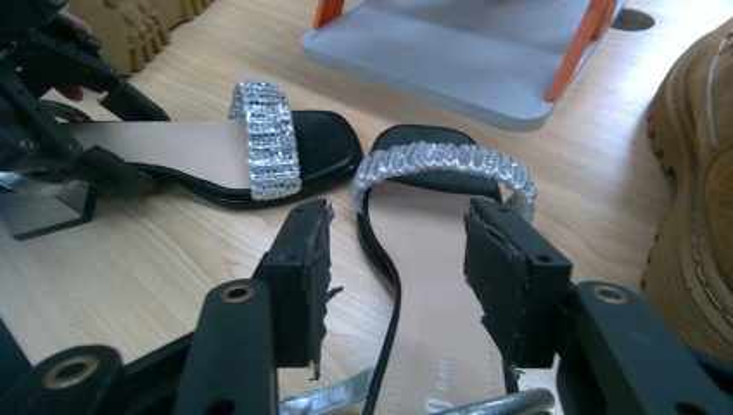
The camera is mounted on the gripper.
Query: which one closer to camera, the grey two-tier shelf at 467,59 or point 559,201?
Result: Point 559,201
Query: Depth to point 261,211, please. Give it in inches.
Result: 9.6 inches
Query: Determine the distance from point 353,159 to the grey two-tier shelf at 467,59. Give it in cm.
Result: 15.9 centimeters
